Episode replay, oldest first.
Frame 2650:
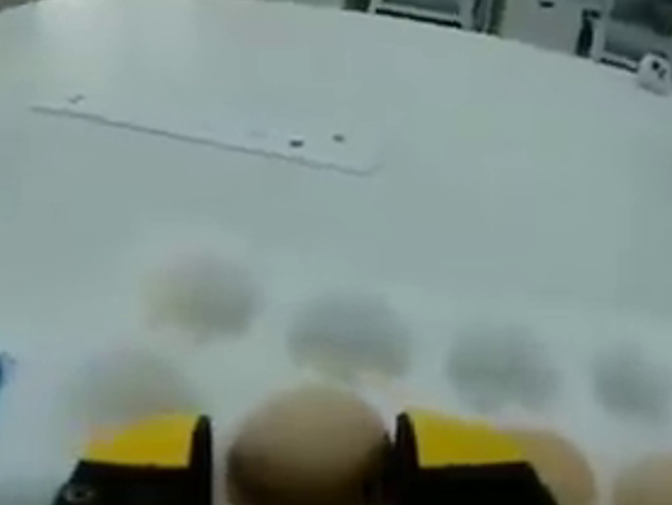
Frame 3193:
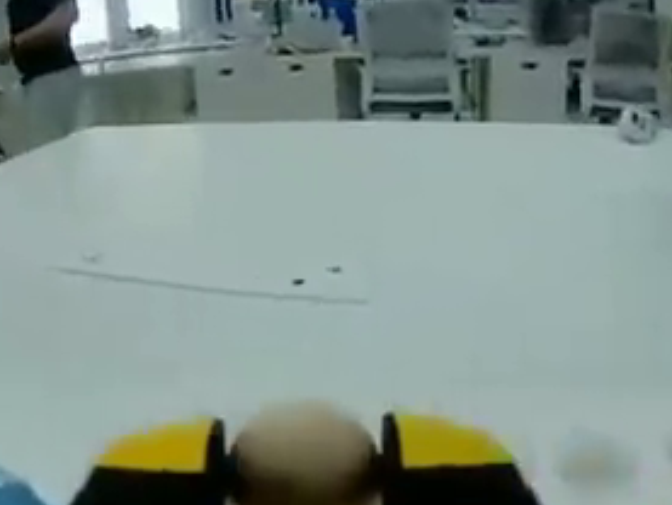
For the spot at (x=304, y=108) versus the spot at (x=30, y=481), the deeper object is the spot at (x=304, y=108).
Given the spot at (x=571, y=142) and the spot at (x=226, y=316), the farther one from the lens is the spot at (x=571, y=142).
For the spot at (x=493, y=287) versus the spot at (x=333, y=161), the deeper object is the spot at (x=333, y=161).
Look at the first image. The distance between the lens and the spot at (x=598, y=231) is 29.8 centimeters.
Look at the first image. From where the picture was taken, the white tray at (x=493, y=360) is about 19.9 centimeters away.
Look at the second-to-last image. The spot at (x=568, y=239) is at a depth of 28.6 centimeters.
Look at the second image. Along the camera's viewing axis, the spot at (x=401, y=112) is 239.4 centimeters out.
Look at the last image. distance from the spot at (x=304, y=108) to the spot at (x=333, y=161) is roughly 191.8 centimeters
